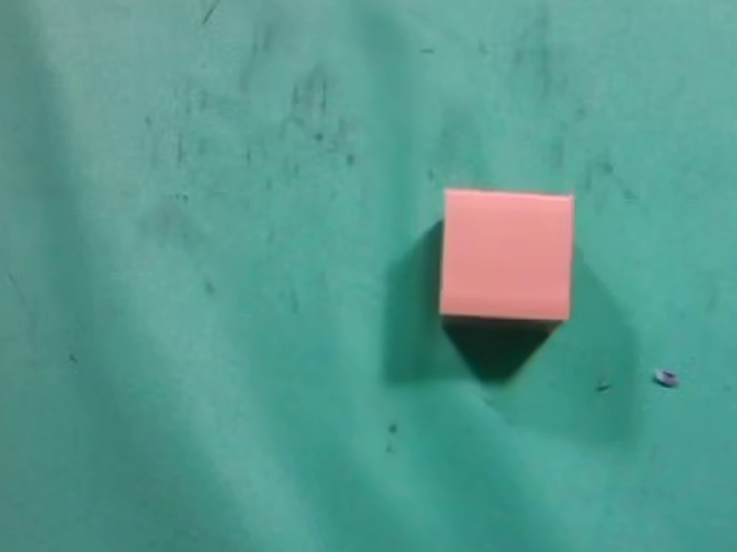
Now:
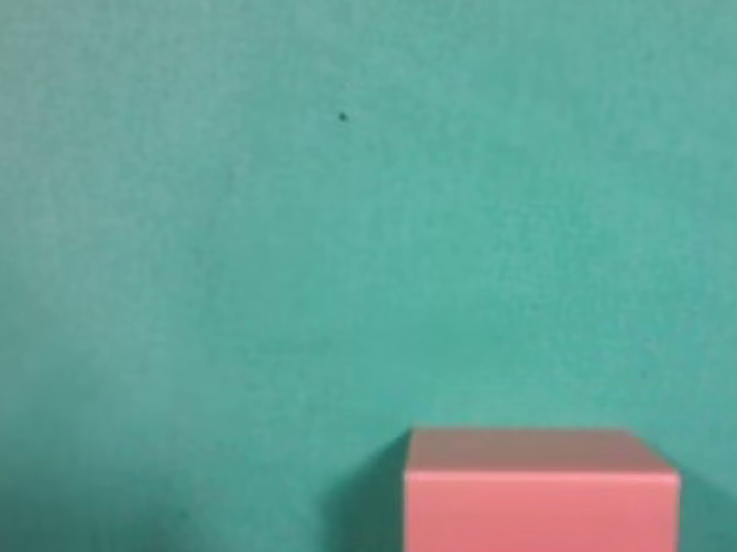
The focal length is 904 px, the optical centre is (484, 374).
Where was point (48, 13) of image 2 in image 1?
out of view
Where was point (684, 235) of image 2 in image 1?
out of view
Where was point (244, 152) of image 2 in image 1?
out of view
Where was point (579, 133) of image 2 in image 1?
out of view
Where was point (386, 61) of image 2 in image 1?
out of view
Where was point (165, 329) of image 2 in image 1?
out of view
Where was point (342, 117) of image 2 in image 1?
out of view
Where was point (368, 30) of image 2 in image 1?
out of view
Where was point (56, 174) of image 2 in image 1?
out of view
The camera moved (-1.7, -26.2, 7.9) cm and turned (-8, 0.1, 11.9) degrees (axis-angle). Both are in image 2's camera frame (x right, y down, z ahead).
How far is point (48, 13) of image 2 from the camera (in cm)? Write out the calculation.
In image 1: out of view, so can't triangulate
Estimated depth ≈ 12.5 cm
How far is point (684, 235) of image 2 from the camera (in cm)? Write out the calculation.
In image 1: out of view, so can't triangulate
Estimated depth ≈ 13.2 cm
